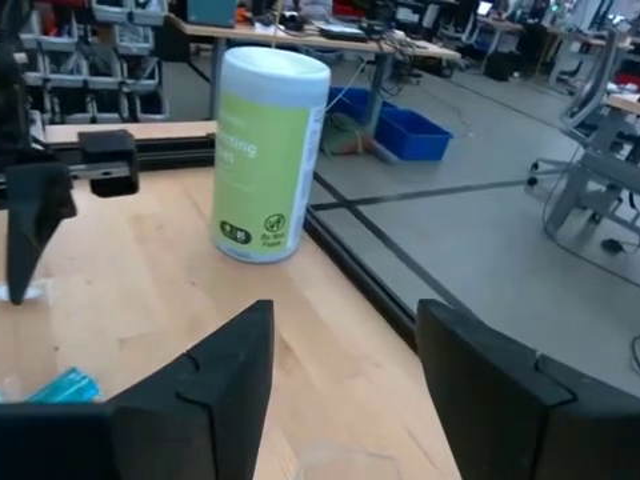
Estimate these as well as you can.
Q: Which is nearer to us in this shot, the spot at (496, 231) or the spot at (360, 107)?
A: The spot at (496, 231)
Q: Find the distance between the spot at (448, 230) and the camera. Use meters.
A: 2.38 meters
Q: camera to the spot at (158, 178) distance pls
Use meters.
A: 0.61 meters
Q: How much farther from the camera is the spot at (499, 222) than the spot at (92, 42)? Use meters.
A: 0.69 meters
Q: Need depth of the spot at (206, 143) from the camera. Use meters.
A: 0.70 meters
